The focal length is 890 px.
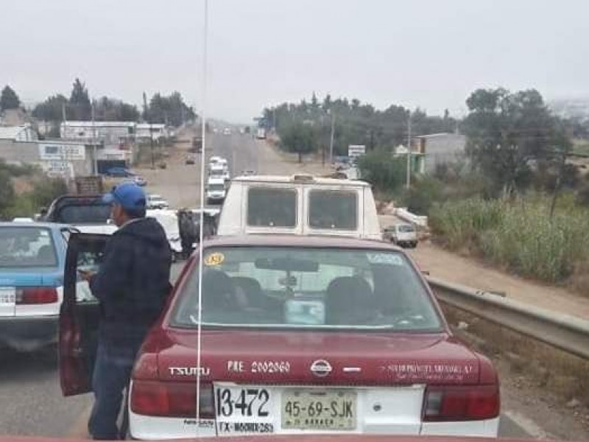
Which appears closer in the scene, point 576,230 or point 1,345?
point 1,345

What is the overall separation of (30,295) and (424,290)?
443cm

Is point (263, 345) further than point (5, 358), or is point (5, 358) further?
point (5, 358)

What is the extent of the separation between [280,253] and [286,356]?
1098 mm

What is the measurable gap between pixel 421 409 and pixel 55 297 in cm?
497

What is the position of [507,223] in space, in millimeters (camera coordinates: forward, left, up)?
(26641, -6357, -77)

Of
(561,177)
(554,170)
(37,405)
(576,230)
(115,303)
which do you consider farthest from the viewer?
(554,170)

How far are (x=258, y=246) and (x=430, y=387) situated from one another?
140cm

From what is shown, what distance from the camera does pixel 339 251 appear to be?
15.4 feet

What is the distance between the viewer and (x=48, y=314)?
7.78 meters

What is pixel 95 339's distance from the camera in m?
5.25

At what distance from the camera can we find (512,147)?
71562mm

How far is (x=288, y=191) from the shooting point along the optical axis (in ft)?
36.8

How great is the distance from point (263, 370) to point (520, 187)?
221 feet

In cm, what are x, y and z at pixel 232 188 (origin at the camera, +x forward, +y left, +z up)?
(1127, 79, 41)

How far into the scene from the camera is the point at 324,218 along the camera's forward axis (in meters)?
11.2

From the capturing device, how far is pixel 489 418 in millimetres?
3732

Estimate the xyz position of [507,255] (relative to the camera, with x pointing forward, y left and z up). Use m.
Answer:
(25.88, -6.17, -0.99)

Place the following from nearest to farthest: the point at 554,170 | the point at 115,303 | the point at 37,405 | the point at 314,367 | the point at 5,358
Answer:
1. the point at 314,367
2. the point at 115,303
3. the point at 37,405
4. the point at 5,358
5. the point at 554,170

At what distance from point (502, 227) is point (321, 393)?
24.4m

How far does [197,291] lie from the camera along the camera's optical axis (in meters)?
4.34

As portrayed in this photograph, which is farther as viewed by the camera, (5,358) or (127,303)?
(5,358)

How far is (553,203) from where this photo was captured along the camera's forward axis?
34562 mm
